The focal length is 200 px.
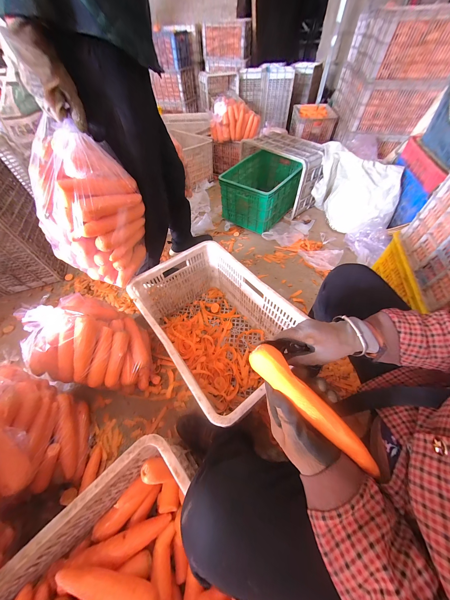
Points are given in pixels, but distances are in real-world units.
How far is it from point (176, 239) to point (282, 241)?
1.985 ft

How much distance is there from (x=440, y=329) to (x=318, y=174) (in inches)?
46.98

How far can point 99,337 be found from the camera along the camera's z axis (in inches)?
23.83

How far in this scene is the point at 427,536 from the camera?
19.7 cm

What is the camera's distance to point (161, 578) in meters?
0.404

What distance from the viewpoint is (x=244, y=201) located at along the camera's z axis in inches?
44.42

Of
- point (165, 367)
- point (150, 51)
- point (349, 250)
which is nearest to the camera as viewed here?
point (150, 51)

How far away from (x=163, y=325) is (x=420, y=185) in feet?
4.503

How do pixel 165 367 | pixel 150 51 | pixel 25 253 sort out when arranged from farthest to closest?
pixel 25 253
pixel 165 367
pixel 150 51

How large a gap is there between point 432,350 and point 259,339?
1.775 ft

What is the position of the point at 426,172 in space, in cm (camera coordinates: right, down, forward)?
(93.8, -59.3, 91.6)

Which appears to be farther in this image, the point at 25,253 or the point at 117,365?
the point at 25,253

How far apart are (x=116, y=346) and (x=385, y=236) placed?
128.9cm

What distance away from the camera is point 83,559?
0.390 meters

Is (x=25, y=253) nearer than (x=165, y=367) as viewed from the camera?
No

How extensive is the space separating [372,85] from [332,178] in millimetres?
776

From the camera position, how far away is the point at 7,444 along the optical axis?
39.1 cm

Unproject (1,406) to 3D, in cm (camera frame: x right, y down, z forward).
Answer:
(-48.2, 22.9, 42.5)

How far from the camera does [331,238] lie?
1.145 metres

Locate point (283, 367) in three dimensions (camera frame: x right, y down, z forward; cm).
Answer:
(8.1, 9.3, 27.1)

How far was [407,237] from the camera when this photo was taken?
694 mm

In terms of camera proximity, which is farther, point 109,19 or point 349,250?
point 349,250

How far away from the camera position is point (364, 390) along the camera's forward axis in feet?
1.219
